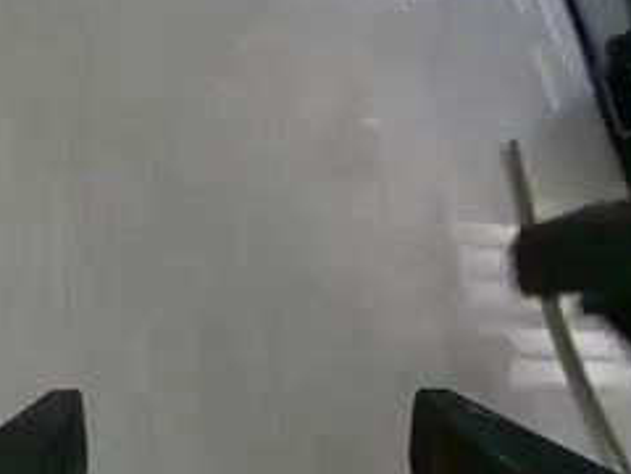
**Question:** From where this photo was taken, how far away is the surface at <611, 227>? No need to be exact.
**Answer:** around 10 inches

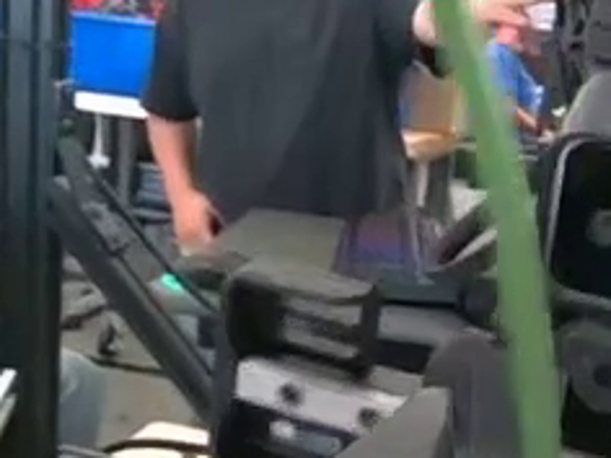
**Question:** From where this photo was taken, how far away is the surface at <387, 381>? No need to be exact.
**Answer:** around 9 inches

